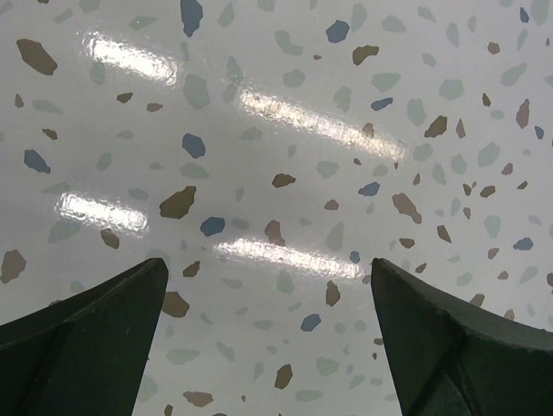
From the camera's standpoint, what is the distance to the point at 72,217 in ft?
0.685

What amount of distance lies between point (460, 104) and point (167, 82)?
198 mm

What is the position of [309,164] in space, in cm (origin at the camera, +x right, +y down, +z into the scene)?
(2.2, -2.8, 23.1)

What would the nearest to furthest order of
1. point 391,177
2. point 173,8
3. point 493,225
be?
point 173,8 → point 391,177 → point 493,225

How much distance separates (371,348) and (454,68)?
21.2 centimetres

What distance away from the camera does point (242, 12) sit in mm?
206

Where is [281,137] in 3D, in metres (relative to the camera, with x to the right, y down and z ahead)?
(0.003, -0.044, 0.224)

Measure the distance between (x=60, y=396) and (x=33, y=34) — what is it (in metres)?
0.190

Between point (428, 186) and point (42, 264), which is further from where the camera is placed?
point (428, 186)

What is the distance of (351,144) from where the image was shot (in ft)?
0.768

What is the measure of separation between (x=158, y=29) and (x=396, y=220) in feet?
0.639

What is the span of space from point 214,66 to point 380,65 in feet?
0.349

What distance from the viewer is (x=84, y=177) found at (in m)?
0.206

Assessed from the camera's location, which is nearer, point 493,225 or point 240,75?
point 240,75

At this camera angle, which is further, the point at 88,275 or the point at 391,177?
the point at 391,177

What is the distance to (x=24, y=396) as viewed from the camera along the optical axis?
0.225 ft

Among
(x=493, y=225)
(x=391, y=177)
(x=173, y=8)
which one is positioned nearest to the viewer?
(x=173, y=8)

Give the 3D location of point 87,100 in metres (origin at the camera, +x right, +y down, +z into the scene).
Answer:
(-0.105, -0.060, 0.199)

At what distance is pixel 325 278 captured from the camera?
0.817 ft

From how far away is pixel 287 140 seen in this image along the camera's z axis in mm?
225

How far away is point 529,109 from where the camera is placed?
0.256 metres

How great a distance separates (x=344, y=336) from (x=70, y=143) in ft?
0.726

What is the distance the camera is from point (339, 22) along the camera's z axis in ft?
0.714
